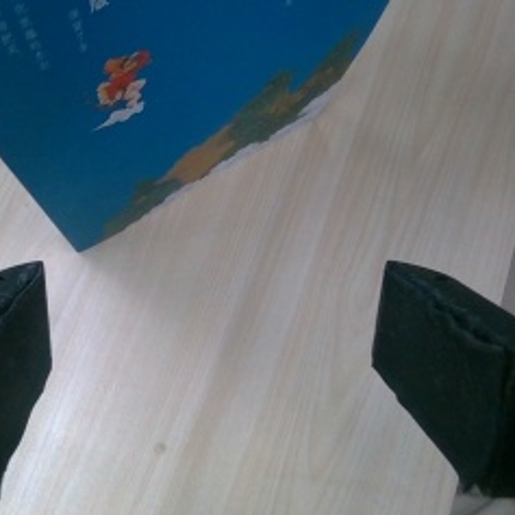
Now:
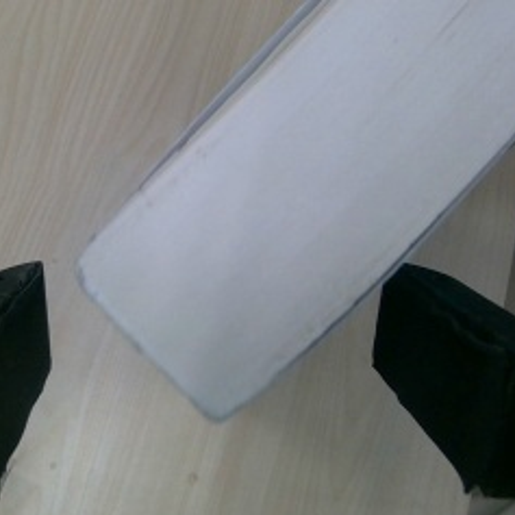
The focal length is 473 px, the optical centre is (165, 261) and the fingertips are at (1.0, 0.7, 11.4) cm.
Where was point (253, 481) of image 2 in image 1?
[225, 454]
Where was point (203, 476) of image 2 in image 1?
[171, 446]
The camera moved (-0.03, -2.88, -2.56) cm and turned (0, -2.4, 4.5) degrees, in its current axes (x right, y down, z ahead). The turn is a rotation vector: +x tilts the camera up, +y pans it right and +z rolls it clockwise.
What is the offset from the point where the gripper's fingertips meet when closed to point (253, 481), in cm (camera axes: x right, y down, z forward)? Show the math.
In image 1: (225, 454)
Lens distortion: small
Corrected for the turn = (225, 454) rotated by (0, 2.4, -4.5) degrees = (260, 449)
Shift in y = 449 - 481 = -32 px
Pixels from centre = 449 - 261 = 188 px
Depth = (focal length * move down - pixels from centre * move ahead) / shift = (473 * (-2.88) - 188 * (-2.56)) / (-32) = (-1362.24 - (-481.28)) / (-32) = -880.96 / (-32) = 27.5 cm
Right of the camera = (x - centre x) * depth / focal length = (253 - 165) * 27.5 / 473 = 5.1 cm
Down from the camera = (y - centre y) * depth / focal length = (481 - 261) * 27.5 / 473 = 12.8 cm
From the fingertips = (right, down, depth) - fingertips = (5.1, 12.8, 27.5) - (1.0, 0.7, 11.4) = (4.1, 12.1, 16.1) cm
If I closed now, would that point be between the fingertips? no
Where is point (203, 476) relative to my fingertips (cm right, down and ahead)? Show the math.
In image 1: (171, 446)
Lens distortion: small
Corrected for the turn = (171, 446) rotated by (0, 2.4, -4.5) degrees = (205, 445)
Shift in y = 445 - 476 = -31 px
Pixels from centre = 445 - 261 = 184 px
Depth = (focal length * move down - pixels from centre * move ahead) / shift = (473 * (-2.88) - 184 * (-2.56)) / (-31) = (-1362.24 - (-471.04)) / (-31) = -891.2 / (-31) = 28.7 cm
Right of the camera ≈ 2.3 cm
Down from the camera ≈ 13.2 cm
From the fingertips = (right, down, depth) - fingertips = (2.3, 13.2, 28.7) - (1.0, 0.7, 11.4) = (1.3, 12.5, 17.3) cm
If I closed now, would that point be between the fingertips? no
